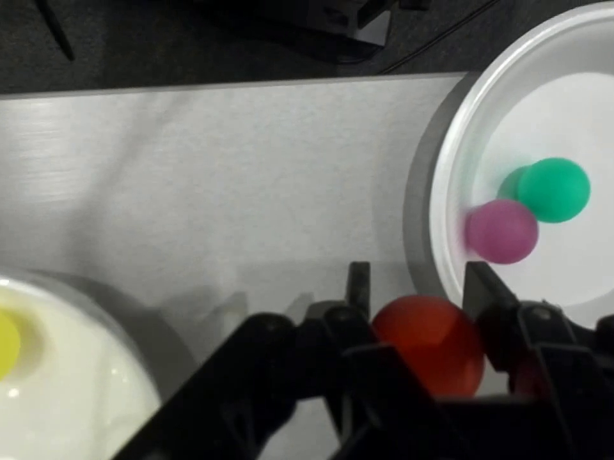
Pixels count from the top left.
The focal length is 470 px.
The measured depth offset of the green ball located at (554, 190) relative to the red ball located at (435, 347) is 5 inches.
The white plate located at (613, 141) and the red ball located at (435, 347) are 10 inches apart.
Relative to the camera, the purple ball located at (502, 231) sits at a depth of 10 inches.
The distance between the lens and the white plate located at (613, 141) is 12 inches.
